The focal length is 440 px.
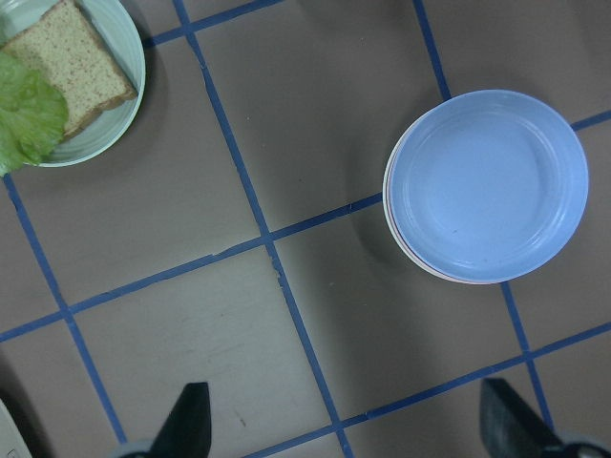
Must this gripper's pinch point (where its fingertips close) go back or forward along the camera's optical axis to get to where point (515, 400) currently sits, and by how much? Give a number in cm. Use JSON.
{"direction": "back", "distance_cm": 3.2}

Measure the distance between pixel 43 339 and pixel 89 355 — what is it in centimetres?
5.5

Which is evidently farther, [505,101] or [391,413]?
[391,413]

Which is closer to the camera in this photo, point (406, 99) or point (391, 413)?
point (406, 99)

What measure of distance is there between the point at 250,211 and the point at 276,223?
32mm

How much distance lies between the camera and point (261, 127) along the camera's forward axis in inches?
19.11

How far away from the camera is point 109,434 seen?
0.518 m

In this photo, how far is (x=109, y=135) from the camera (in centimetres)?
46.9

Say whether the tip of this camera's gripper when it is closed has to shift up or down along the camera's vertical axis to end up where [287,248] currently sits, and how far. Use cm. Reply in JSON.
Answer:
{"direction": "up", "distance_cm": 3.5}

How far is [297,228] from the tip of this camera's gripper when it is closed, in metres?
0.345

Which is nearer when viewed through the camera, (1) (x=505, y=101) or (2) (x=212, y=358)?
(1) (x=505, y=101)

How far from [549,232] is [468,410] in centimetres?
23.1

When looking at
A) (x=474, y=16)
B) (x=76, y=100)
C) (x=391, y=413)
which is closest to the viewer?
(x=76, y=100)

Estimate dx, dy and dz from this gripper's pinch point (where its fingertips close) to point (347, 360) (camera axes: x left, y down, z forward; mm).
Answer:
(-33, 96, 357)

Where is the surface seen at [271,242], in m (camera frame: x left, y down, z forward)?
(0.043, 0.017, 0.500)

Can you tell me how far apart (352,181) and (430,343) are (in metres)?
0.210

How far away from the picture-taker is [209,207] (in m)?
0.493

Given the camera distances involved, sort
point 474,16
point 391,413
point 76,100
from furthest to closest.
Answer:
point 391,413 → point 474,16 → point 76,100

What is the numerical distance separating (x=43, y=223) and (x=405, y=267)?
41.0 centimetres

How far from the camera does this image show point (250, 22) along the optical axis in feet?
1.552

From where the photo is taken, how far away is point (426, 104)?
49.1 cm

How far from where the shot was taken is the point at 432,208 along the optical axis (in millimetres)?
492

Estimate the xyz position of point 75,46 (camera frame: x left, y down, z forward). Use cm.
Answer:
(23.5, -18.3, 44.3)

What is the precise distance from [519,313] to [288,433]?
30.8 centimetres

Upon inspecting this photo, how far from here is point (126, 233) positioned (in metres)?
0.493

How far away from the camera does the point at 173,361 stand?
0.510 m

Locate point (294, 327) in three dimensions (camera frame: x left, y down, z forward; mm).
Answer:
(18, 115, 511)
